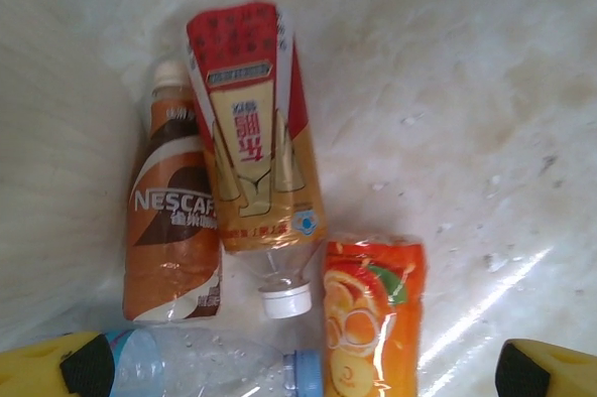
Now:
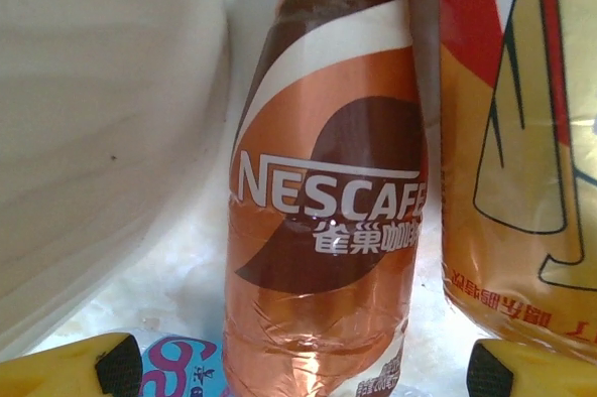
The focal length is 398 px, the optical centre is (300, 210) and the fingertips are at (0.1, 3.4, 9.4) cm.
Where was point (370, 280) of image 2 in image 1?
[197, 239]
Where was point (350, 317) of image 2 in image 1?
[189, 254]
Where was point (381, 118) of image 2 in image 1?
[192, 174]
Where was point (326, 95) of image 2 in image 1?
[170, 166]
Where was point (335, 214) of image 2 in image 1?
[179, 208]
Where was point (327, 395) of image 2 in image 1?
[181, 295]
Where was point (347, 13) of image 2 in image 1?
[175, 139]
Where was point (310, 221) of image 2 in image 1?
[168, 211]
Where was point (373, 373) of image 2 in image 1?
[204, 290]
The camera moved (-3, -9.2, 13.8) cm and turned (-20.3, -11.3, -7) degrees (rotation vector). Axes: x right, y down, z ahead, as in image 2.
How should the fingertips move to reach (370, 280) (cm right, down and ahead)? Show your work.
In image 1: (197, 239)
Lens distortion: small
With the camera's turn undone = (197, 239) rotated by (20.3, 11.3, 7) degrees = (282, 88)
Shift in y = 88 − 280 = -192 px
Pixels from centre = 88 − 210 = -122 px
Depth = (focal length × move down − pixels from centre × move ahead) ÷ shift = (398 × (-9.2) − (-122) × 13.8) ÷ (-192) = (-3661.6 − (-1683.6)) ÷ (-192) = -1978 ÷ (-192) = 10.3 cm
Right of the camera = (x − centre x) × depth ÷ focal length = (370 − 300) × 10.3 ÷ 398 = 1.8 cm
Down from the camera = (y − centre y) × depth ÷ focal length = (280 − 210) × 10.3 ÷ 398 = 1.8 cm
Offset = (right, down, depth) − fingertips = (1.8, 1.8, 10.3) − (0.1, 3.4, 9.4) = (1.7, -1.6, 0.9) cm
If I closed now, would that point be between the fingertips? no
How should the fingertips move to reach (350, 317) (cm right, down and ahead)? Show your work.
In image 1: (189, 254)
Lens distortion: small
With the camera's turn undone = (189, 254) rotated by (20.3, 11.3, 7) degrees = (273, 102)
Shift in y = 102 − 317 = -215 px
Pixels from centre = 102 − 210 = -108 px
Depth = (focal length × move down − pixels from centre × move ahead) ÷ shift = (398 × (-9.2) − (-108) × 13.8) ÷ (-215) = (-3661.6 − (-1490.4)) ÷ (-215) = -2171.2 ÷ (-215) = 10.1 cm
Right of the camera = (x − centre x) × depth ÷ focal length = (350 − 300) × 10.1 ÷ 398 = 1.3 cm
Down from the camera = (y − centre y) × depth ÷ focal length = (317 − 210) × 10.1 ÷ 398 = 2.7 cm
Offset = (right, down, depth) − fingertips = (1.3, 2.7, 10.1) − (0.1, 3.4, 9.4) = (1.2, -0.7, 0.7) cm
If I closed now, would that point be between the fingertips? maybe
